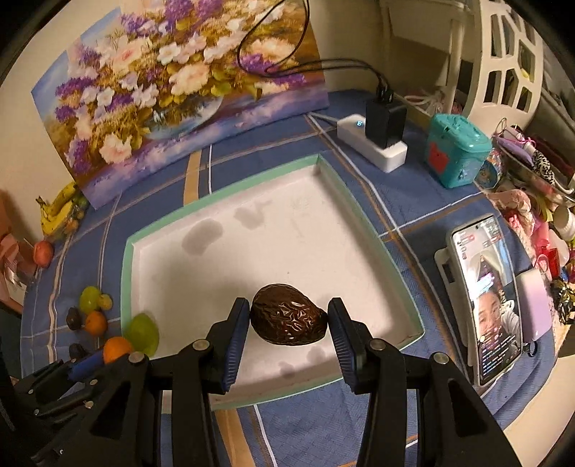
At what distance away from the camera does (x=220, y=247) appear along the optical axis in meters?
0.25

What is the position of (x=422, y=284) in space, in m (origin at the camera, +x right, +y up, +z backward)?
(0.137, -0.038, -0.189)

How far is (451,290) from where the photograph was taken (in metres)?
0.18

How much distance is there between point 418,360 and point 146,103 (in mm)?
481

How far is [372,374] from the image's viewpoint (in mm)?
64

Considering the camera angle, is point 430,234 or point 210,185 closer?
point 430,234

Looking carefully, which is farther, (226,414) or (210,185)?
(210,185)

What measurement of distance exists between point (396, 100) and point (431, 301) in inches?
9.37

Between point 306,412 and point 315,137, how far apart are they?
0.37 m

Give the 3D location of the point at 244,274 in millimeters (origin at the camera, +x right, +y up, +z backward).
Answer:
(-44, -30, -227)

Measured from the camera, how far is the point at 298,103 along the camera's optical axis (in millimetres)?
357

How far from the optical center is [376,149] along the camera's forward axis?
0.26 m

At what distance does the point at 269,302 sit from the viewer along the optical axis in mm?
106

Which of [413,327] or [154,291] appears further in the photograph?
[154,291]

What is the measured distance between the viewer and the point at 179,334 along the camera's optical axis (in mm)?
207

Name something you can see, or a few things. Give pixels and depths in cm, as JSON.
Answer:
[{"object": "wrinkled brown avocado", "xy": [287, 319], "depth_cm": 10.0}]

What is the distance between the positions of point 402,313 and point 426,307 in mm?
32

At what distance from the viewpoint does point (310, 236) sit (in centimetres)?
23.5
